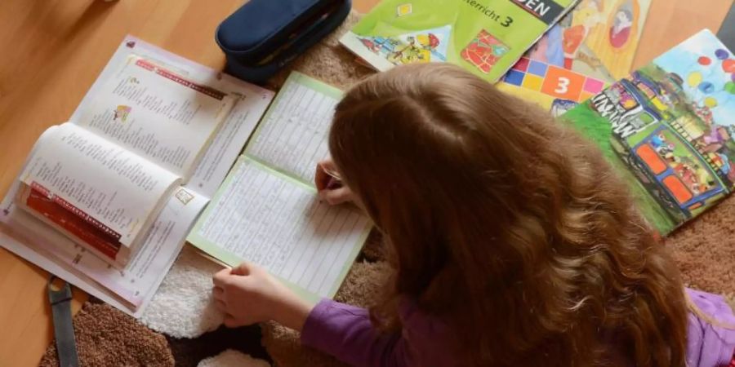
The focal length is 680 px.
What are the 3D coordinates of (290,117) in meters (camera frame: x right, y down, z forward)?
(-0.10, -0.09, 0.90)

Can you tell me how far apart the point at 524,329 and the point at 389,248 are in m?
0.13

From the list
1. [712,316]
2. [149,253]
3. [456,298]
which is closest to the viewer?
[456,298]

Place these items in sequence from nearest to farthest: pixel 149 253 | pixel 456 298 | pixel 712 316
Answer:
pixel 456 298 < pixel 712 316 < pixel 149 253

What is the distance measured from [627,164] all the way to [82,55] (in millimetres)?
734

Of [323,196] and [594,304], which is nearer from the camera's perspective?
[594,304]

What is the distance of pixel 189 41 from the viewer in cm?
95

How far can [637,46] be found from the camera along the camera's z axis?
90cm

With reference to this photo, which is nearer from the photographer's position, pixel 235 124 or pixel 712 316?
pixel 712 316

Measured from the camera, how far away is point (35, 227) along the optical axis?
847 mm

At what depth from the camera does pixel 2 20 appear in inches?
37.7

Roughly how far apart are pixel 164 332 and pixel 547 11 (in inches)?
25.1

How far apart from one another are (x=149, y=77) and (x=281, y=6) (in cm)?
21

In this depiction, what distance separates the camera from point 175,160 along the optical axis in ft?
2.87

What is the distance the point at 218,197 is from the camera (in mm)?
863

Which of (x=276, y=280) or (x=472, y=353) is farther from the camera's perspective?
(x=276, y=280)

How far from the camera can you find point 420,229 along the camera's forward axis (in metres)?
0.52

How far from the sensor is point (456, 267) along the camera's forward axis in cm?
52

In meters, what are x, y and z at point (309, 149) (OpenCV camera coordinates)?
(-0.07, -0.04, 0.89)

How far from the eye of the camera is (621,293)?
1.97 feet

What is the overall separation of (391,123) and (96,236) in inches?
19.6

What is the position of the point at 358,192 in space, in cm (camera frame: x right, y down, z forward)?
(-1, 1, 55)

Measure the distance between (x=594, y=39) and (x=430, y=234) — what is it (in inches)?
20.0
